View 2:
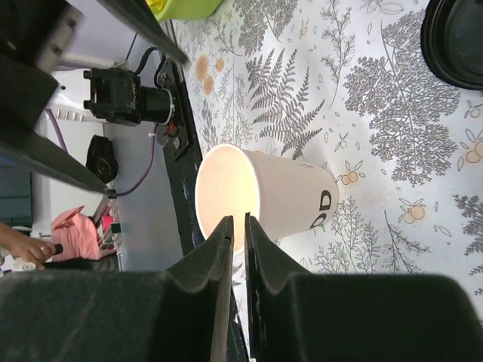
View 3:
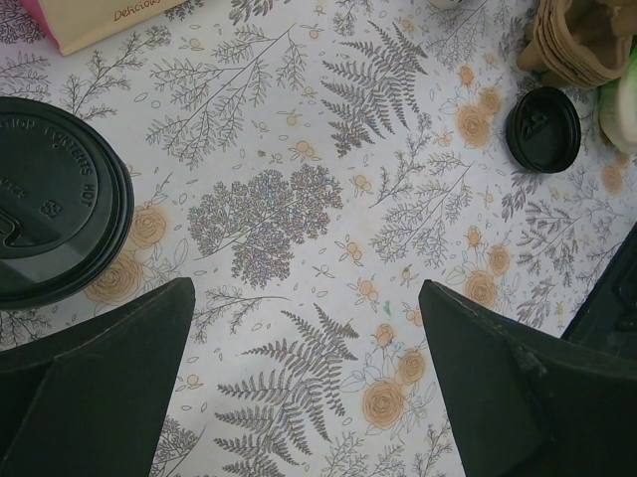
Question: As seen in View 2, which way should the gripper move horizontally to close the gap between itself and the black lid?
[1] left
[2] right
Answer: 2

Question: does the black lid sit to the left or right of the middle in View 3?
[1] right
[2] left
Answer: 2

